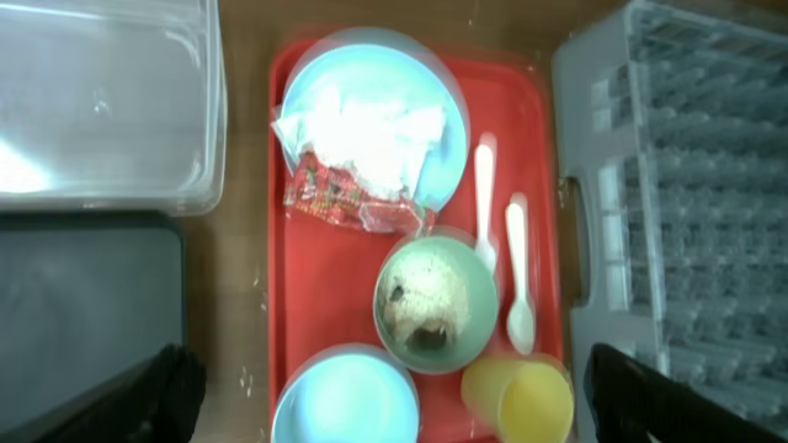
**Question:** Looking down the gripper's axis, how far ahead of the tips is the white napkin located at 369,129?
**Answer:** 32.1 cm

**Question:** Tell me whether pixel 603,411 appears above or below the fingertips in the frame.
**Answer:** Below

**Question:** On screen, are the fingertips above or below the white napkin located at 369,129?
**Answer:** Below

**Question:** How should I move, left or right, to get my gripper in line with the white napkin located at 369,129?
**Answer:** Left

